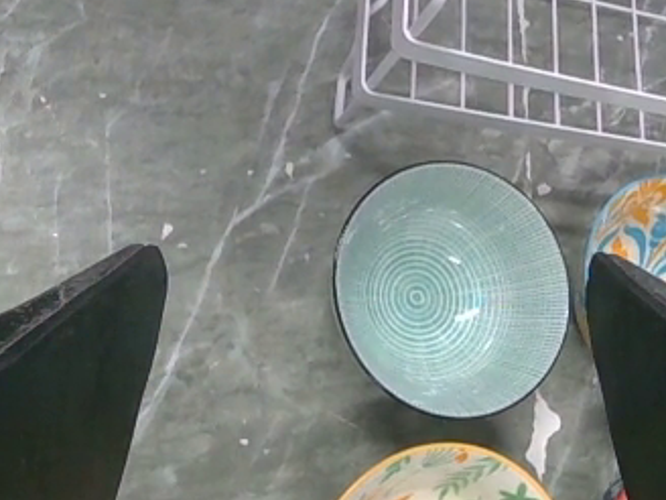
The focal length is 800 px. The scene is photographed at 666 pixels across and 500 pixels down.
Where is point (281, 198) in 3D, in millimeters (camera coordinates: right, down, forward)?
(-25, -26, 395)

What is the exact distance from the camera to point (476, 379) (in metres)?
0.37

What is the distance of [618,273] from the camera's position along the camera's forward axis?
0.13 meters

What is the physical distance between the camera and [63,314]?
11.3 cm

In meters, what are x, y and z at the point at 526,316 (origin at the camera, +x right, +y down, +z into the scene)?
(0.091, 0.031, 0.374)

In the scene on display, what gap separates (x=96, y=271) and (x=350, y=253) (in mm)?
225

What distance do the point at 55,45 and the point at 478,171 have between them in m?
0.21

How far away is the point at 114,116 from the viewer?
380 millimetres

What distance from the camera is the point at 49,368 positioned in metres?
0.11

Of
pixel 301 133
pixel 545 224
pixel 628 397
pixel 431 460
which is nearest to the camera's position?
pixel 628 397

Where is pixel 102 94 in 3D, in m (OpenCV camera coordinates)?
(-0.110, -0.074, 0.380)

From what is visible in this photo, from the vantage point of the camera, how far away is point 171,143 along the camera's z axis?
385mm

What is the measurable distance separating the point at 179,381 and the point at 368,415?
0.295 ft

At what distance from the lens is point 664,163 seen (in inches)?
18.40

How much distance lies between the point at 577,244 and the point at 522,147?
0.204 feet

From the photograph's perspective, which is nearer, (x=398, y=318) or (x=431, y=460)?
(x=431, y=460)

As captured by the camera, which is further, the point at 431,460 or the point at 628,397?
the point at 431,460

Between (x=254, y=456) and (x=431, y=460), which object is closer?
(x=431, y=460)

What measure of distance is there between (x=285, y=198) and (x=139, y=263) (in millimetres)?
255

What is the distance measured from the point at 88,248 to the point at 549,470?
0.25 m

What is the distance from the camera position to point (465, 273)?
0.40 metres

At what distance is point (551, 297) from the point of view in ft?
1.21

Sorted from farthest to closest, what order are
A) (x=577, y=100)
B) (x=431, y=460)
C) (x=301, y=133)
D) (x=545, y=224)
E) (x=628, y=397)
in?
(x=577, y=100) > (x=301, y=133) > (x=545, y=224) > (x=431, y=460) > (x=628, y=397)
